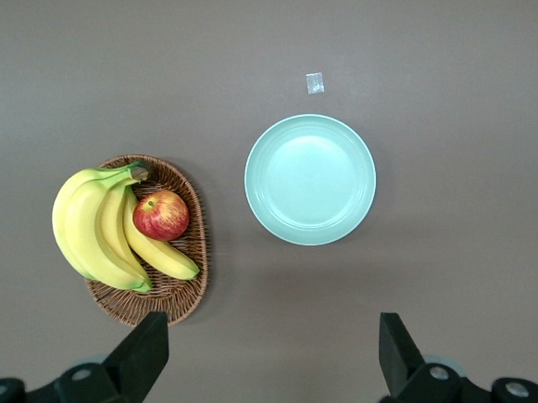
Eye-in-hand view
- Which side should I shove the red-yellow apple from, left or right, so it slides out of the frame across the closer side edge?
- Right
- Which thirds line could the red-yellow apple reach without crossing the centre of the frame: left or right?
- Left
